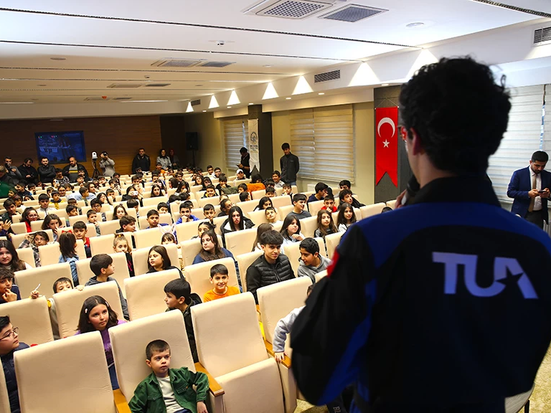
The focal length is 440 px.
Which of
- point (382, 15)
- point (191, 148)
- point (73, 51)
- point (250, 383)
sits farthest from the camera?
point (191, 148)

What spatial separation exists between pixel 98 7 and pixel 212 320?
2934mm

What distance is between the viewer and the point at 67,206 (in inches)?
305

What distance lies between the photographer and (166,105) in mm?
16939

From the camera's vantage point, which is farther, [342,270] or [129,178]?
[129,178]

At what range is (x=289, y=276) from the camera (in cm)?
463

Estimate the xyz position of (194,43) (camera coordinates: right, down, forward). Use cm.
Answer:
(-108, -216, 580)

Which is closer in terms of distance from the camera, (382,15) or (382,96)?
(382,15)

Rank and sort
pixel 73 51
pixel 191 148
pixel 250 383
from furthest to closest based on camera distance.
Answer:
pixel 191 148 → pixel 73 51 → pixel 250 383

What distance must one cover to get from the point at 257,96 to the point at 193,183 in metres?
2.97

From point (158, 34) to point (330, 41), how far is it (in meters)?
2.34

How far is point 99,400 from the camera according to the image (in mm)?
2913

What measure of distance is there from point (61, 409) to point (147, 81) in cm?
826

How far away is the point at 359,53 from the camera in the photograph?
287 inches

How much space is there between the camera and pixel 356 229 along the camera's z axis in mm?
872

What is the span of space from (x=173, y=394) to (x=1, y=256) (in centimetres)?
319

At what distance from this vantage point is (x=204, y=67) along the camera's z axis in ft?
26.4

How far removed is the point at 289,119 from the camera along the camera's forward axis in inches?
514

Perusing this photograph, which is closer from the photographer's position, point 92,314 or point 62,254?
point 92,314

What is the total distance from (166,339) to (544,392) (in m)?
3.07

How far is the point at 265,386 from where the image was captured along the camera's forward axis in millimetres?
3136

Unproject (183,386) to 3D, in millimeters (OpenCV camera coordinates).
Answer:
(-620, 1208, 2949)

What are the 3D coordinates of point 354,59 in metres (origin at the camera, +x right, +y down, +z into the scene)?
(1.43, -2.66, 7.98)
